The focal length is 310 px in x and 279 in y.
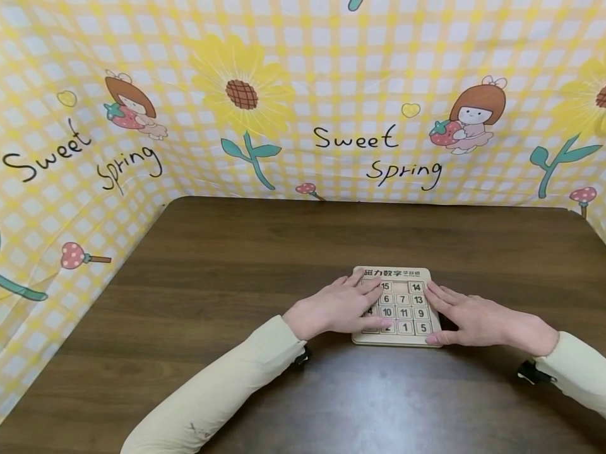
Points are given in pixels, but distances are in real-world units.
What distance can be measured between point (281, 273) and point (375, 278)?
0.183m

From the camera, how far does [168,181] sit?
0.815 metres

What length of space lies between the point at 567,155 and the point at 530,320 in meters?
0.419

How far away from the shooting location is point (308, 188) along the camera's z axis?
731 mm

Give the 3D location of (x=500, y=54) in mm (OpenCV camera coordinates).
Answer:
(302, -293, 440)

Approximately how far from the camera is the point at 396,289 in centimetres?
54.9

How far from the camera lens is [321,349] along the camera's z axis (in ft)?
1.625

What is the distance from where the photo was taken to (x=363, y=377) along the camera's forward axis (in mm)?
452

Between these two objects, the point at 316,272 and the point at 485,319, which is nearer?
the point at 485,319

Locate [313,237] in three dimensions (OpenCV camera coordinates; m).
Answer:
(0.025, 0.025, 0.684)

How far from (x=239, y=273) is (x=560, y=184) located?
72.3 centimetres

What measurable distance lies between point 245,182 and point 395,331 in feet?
1.608

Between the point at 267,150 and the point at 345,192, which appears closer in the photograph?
the point at 267,150

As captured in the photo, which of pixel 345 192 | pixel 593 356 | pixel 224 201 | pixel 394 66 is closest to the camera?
pixel 593 356

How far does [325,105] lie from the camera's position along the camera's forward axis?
1.734 ft

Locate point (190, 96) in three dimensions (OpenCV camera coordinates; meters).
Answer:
(-0.202, -0.263, 0.587)

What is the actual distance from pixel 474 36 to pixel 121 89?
0.599 meters

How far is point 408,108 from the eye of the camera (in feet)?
1.692

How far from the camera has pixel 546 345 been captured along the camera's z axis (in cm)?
35.0

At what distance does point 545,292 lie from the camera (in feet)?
1.696

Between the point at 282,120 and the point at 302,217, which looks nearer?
the point at 282,120

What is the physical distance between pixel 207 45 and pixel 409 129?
14.25 inches

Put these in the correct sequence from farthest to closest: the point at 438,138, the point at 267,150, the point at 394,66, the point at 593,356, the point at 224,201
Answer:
the point at 224,201, the point at 267,150, the point at 438,138, the point at 394,66, the point at 593,356
